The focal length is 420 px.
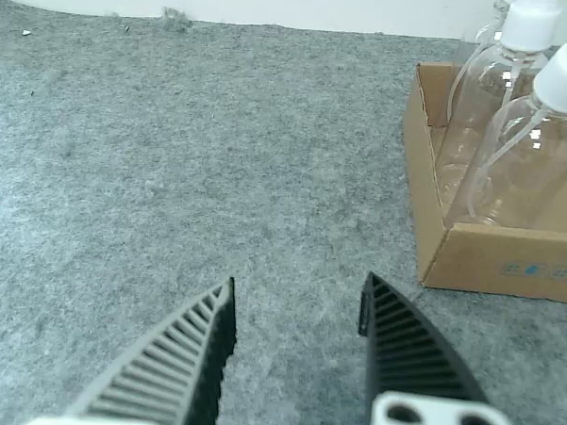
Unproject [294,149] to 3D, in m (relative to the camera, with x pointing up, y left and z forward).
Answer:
(0.045, -0.008, 0.304)

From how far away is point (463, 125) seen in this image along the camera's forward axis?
0.279 meters

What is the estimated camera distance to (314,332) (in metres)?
0.215

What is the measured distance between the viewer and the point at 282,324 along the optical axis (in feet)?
0.712

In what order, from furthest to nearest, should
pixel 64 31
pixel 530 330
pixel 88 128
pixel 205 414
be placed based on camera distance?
1. pixel 64 31
2. pixel 88 128
3. pixel 530 330
4. pixel 205 414

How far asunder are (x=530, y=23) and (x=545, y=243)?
10.8 centimetres

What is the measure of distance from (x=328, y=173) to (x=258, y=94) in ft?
0.378

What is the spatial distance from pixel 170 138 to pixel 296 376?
19.4 cm

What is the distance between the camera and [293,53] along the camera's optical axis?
0.410 metres

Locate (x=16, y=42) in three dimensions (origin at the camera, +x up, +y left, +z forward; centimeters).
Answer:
(16.0, 25.2, 40.4)

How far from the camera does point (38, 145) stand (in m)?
0.304

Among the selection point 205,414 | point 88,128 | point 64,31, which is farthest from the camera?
point 64,31

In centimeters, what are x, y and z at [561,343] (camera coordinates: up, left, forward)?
(-6.4, -13.6, 20.7)

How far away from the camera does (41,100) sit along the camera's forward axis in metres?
0.339

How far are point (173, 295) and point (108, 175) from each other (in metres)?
0.107

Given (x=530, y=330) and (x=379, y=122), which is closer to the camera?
(x=530, y=330)

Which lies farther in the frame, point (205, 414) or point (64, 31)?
point (64, 31)

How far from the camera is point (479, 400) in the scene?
0.254 feet

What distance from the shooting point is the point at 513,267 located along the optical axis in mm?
208

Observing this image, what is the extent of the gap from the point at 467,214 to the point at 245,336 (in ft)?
0.438

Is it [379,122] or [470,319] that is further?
[379,122]

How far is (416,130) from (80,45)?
0.322m

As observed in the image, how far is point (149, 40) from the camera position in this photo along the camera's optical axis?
422mm
